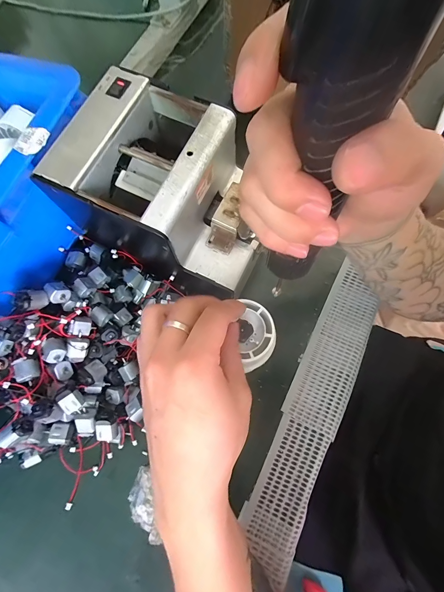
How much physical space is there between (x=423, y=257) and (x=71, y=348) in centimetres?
31.8

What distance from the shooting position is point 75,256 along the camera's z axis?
0.328m

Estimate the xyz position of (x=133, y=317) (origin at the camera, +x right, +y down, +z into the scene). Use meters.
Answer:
(-0.097, 0.023, 0.323)

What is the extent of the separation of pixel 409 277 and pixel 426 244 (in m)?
0.033

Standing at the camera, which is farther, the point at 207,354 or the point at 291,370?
the point at 291,370

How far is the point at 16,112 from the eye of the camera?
0.285m

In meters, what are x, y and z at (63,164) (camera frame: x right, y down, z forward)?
(-0.124, -0.103, 0.230)

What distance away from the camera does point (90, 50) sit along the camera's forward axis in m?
0.996

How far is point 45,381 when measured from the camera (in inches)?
11.20

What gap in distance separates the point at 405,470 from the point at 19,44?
4.858 ft

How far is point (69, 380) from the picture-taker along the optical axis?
289 millimetres

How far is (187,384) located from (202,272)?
130mm

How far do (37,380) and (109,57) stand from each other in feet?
3.858

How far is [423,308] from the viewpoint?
288 mm

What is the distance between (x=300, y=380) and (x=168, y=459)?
0.187 metres

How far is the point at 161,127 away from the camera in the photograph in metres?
0.292

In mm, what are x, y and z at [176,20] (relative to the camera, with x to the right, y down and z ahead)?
(-70, -421, 450)

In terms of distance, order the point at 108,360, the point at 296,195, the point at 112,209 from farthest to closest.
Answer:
the point at 108,360 → the point at 112,209 → the point at 296,195

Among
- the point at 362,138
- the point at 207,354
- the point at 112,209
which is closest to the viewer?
the point at 362,138

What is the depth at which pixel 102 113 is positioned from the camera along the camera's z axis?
0.796 ft

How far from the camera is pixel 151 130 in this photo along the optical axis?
0.284m

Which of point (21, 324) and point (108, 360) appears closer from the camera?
point (21, 324)
